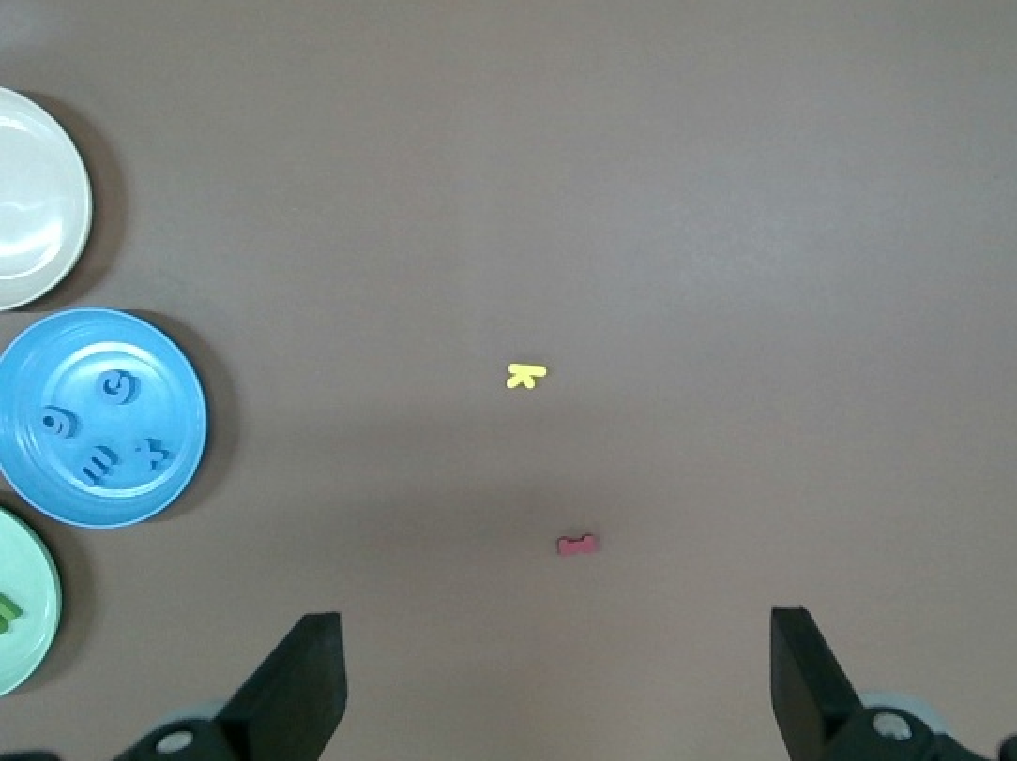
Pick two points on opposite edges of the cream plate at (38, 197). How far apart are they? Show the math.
Real size ≈ 15.7 cm
Opposite edges: (46, 113), (46, 293)
Apparent size = 293 - 113 = 180 px
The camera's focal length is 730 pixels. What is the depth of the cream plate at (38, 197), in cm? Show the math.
Depth = focal length · real size / apparent size = 730 · 15.7 / 180 = 63.7 cm
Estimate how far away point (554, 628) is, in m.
0.672
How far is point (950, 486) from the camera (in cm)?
65.5
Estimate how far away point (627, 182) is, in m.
0.641
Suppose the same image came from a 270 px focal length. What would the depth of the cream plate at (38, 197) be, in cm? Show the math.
Depth = focal length · real size / apparent size = 270 · 15.7 / 180 = 23.6 cm
